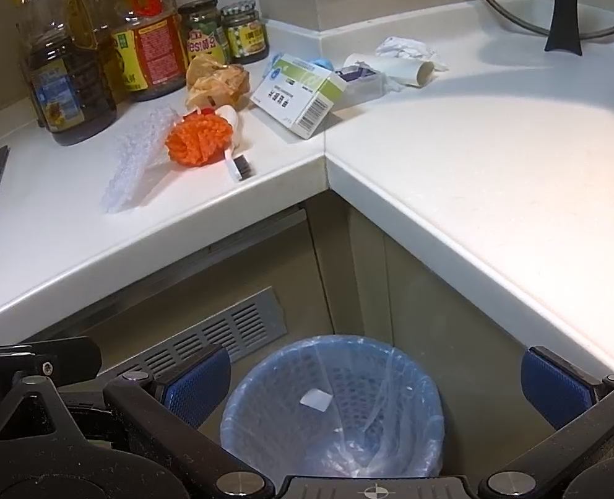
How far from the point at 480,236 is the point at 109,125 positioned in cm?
55.9

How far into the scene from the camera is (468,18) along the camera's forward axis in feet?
2.191

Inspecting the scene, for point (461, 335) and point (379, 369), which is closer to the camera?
point (461, 335)

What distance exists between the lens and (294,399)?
59.6 centimetres

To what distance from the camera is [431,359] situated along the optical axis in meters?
0.470

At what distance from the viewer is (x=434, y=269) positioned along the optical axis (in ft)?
1.099

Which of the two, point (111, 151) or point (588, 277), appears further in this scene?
point (111, 151)

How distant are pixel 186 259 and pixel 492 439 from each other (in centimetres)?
35.1

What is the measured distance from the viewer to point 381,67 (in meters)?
0.537

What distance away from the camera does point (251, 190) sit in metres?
0.411

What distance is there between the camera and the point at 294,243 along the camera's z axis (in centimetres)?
49.6

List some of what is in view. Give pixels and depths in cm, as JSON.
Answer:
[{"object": "bin", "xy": [332, 405], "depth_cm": 61.7}]

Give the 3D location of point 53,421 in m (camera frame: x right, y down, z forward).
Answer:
(-0.046, 0.030, 0.069)

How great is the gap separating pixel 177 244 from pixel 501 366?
0.294m

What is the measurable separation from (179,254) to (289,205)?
0.374 feet

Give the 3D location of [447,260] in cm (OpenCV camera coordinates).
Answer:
(9.9, 0.8, 31.5)

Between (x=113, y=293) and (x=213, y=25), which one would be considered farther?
(x=213, y=25)

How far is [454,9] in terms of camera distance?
0.647 meters
